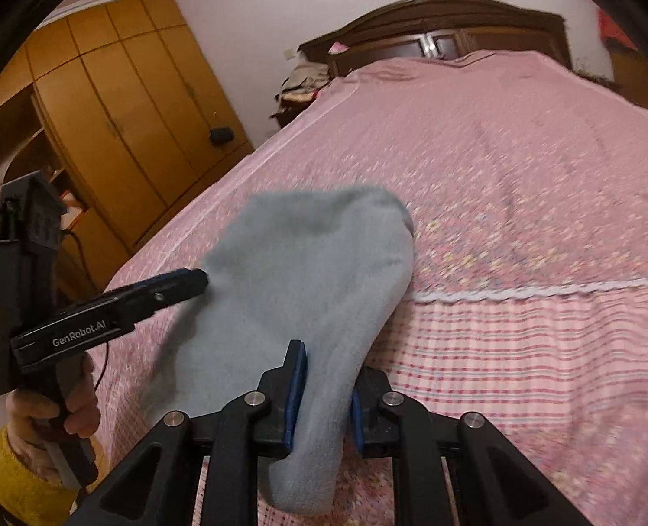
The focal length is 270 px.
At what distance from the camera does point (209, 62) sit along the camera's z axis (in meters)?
1.935

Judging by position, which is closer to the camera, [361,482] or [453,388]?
[361,482]

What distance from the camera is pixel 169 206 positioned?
176.1 centimetres

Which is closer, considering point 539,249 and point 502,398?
point 502,398

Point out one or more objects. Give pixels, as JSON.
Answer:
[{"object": "yellow sleeve", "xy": [19, 486]}, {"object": "wooden wardrobe", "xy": [110, 118]}, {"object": "light blue-grey pants", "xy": [292, 274]}]

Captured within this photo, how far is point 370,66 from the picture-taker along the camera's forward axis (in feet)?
4.341

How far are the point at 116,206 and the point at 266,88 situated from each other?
1.621m

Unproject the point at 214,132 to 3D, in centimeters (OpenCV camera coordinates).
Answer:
(-97.3, -117.6, 205.3)

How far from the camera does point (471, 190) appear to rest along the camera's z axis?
0.214 meters

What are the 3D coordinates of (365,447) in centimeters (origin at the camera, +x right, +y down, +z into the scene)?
(1.2, 5.1, 6.1)

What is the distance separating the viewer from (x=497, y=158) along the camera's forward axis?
0.239 m

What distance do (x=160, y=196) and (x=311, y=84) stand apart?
4.520ft

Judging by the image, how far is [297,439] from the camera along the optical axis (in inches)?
2.74

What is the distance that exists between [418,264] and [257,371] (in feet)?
0.412

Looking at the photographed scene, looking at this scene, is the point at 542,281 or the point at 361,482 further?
the point at 542,281

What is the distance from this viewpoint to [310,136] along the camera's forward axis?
62.5 cm

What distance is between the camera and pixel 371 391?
3.26 inches

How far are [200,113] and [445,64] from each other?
6.475 ft
